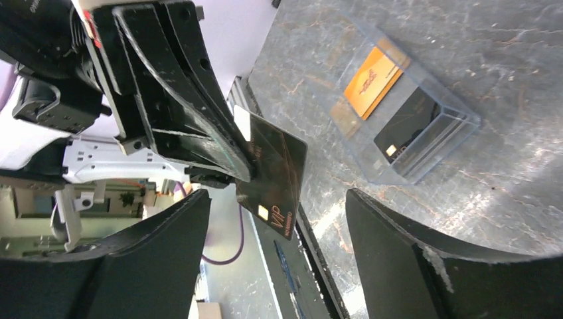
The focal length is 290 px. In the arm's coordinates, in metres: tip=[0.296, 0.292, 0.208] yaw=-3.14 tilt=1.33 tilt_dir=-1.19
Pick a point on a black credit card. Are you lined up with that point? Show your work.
Black credit card: at (417, 113)
Spot straight below the gripper: (465, 208)
Gap right in the picture ≈ -0.034 m
Gap up in the picture ≈ 0.102 m
Picture right, in the arm's axes = (cos(yaw), sin(yaw)) = (cos(-3.14), sin(-3.14)) = (-1.000, -0.002)
Picture up, in the arm's axes = (-sin(yaw), cos(yaw)) = (0.002, -1.000)
Move = gap right × picture right + gap up × picture up = -0.034 × (-1.000, -0.002) + 0.102 × (0.002, -1.000) = (0.034, -0.102) m
New position = tip + move = (0.296, 0.292) + (0.034, -0.102) = (0.330, 0.190) m
Distance to move = √(0.034² + (-0.102)²) = 0.108 m
Lined up (within 0.02 m)? 0.108 ≥ 0.02, so no
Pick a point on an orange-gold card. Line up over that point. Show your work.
Orange-gold card: at (378, 74)
Spot straight below the gripper: (465, 208)
Gap right in the picture ≈ -0.077 m
Gap up in the picture ≈ 0.168 m
Picture right, in the arm's axes = (cos(yaw), sin(yaw)) = (cos(-3.14), sin(-3.14)) = (-1.000, -0.002)
Picture up, in the arm's axes = (-sin(yaw), cos(yaw)) = (0.002, -1.000)
Move = gap right × picture right + gap up × picture up = -0.077 × (-1.000, -0.002) + 0.168 × (0.002, -1.000) = (0.077, -0.168) m
New position = tip + move = (0.296, 0.292) + (0.077, -0.168) = (0.373, 0.124) m
Distance to move = √(0.077² + (-0.168)²) = 0.185 m
Lined up already (within 0.02 m)? 0.185 ≥ 0.02, so no
